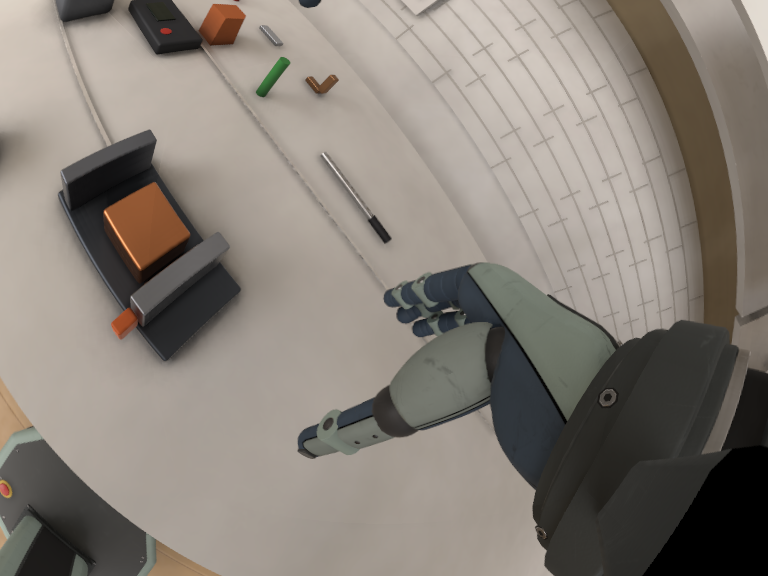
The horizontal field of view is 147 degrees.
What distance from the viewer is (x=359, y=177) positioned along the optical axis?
418 millimetres

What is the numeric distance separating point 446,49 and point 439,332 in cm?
105.4

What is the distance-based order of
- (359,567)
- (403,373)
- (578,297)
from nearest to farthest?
(403,373) < (359,567) < (578,297)

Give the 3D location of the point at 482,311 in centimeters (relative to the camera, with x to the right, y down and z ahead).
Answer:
(3.1, 0.7, 9.2)

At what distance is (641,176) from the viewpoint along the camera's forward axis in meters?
0.733

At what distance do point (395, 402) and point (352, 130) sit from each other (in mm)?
468

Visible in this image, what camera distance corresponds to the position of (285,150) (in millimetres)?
327

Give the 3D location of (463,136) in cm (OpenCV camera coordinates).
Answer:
(29.0, -55.2, 97.3)

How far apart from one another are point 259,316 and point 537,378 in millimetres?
239

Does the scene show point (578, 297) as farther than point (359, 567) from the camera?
Yes

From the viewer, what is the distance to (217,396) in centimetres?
19.8

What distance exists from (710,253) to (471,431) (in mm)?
1306

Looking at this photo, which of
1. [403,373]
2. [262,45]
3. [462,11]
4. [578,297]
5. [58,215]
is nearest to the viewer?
[403,373]

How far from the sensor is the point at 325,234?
1.103ft

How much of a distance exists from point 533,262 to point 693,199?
762 millimetres

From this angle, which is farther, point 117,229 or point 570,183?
point 570,183

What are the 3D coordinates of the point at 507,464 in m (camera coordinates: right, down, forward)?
(0.245, 0.350, 0.489)

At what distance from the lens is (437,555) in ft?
0.955

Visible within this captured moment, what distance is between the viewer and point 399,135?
565mm

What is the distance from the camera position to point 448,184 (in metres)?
1.111

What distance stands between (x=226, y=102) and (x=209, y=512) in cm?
41.5

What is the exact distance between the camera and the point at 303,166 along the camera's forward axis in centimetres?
34.2

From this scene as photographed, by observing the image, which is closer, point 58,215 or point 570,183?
point 58,215
